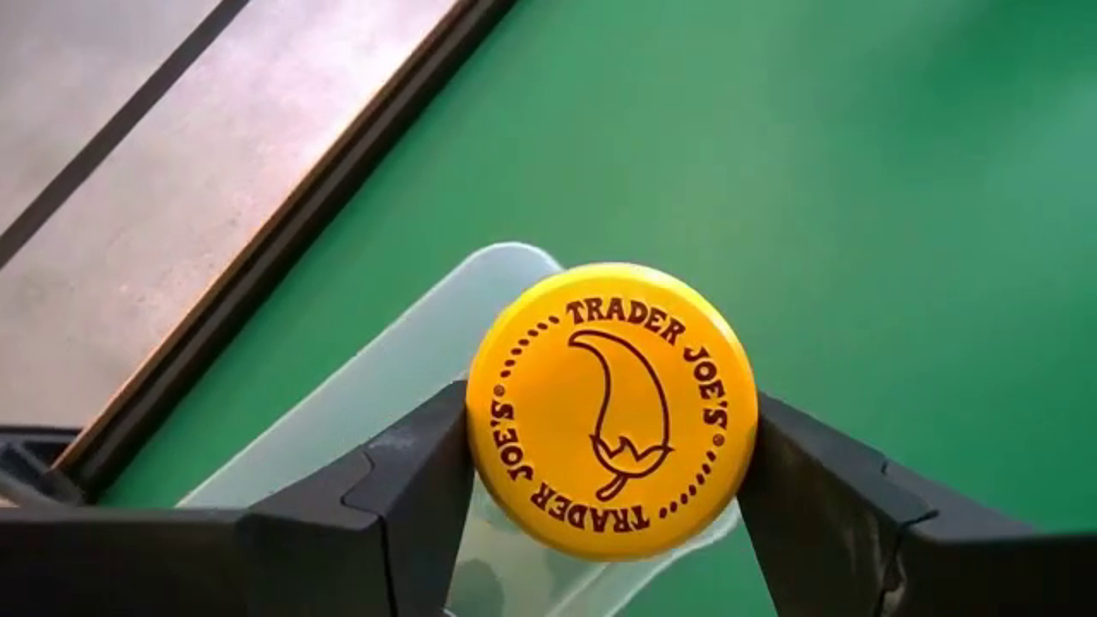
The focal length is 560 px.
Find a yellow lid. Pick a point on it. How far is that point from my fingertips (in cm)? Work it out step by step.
Where the fingertips would meet: pixel (605, 411), depth ~ 11.0 cm
Yellow lid: pixel (614, 400), depth ~ 8.8 cm
Forward = object depth - fingertip depth = 8.8 - 11.0 = -2.2 cm
Right of the fingertips ~ -0.1 cm
Down from the fingertips ~ -0.5 cm
Straight-line distance = sqrt(forward**2 + right**2 + down**2) = sqrt((-2.2)**2 + (-0.1)**2 + (-0.5)**2) = 2.3 cm
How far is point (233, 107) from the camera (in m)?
1.334
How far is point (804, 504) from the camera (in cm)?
7.7
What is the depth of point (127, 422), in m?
0.278
